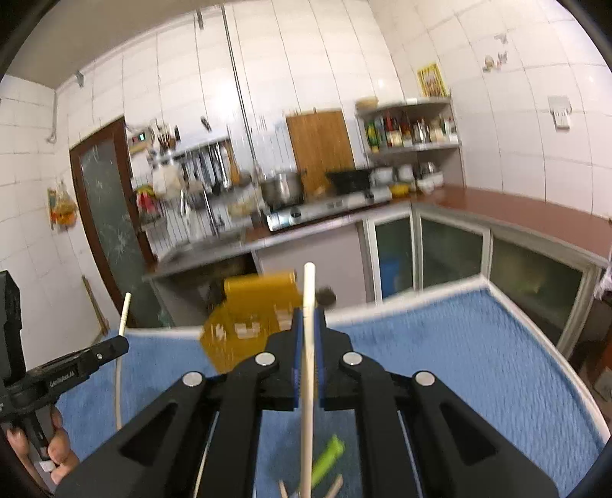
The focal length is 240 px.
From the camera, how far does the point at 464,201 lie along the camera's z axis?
100.5cm

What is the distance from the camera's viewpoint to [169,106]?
124.9cm

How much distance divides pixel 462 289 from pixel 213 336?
481 mm

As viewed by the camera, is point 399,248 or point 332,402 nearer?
point 332,402

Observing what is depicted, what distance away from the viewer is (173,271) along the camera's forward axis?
3.377 feet

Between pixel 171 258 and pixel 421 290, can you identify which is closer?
pixel 171 258

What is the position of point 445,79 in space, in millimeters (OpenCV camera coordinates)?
(970, -1195, 1099)

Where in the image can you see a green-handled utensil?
(327,457)

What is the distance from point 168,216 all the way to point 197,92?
93.7 centimetres

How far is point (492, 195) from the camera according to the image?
1.016m

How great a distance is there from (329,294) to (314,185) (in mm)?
774

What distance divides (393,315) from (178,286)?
3.749 ft

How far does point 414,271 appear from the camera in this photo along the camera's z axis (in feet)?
4.455

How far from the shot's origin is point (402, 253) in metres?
1.321

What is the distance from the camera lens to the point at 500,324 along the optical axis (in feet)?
0.987

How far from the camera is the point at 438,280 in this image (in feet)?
3.933

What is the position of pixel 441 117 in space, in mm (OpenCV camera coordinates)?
(976, -966, 1288)

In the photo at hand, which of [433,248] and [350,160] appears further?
[350,160]
